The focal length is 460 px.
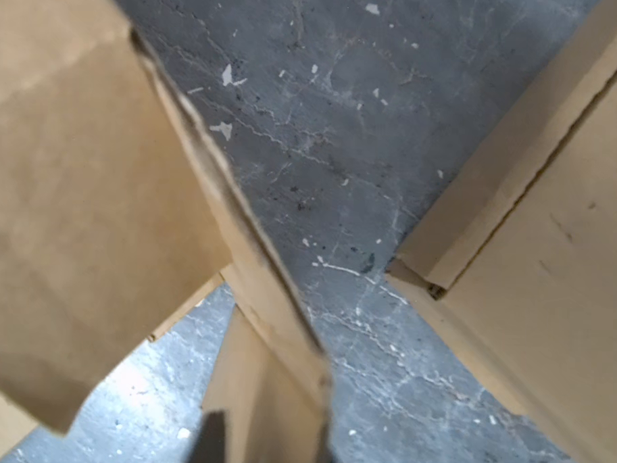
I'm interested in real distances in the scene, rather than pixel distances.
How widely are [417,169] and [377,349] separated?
0.084 m

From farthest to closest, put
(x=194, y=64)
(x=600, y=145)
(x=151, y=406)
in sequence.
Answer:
1. (x=151, y=406)
2. (x=194, y=64)
3. (x=600, y=145)

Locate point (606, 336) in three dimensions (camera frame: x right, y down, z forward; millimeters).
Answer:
(105, 33, 181)

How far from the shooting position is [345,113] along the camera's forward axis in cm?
21.8

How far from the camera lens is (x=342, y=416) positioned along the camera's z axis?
9.32 inches

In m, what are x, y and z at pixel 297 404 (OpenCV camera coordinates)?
(-0.003, 0.029, 0.088)

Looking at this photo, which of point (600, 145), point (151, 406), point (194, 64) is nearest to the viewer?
point (600, 145)

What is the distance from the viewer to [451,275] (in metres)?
0.175

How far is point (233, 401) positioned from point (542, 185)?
0.130m

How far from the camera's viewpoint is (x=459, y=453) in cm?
24.2

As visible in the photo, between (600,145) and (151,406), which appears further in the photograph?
(151,406)

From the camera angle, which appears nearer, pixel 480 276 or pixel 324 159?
pixel 480 276

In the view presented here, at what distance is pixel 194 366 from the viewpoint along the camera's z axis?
0.229 metres

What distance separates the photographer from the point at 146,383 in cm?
22.9

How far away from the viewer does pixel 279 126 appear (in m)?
0.217

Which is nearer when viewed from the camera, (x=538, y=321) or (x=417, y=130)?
(x=538, y=321)

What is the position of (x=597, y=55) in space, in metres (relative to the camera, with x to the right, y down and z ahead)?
(0.105, -0.062, 0.173)

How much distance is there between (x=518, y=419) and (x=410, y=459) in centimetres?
5.5

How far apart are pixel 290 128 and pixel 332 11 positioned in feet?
0.186

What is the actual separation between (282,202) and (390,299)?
0.225 feet

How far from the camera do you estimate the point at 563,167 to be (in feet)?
0.568

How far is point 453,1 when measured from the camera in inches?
8.43

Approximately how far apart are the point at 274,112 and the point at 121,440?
170 mm
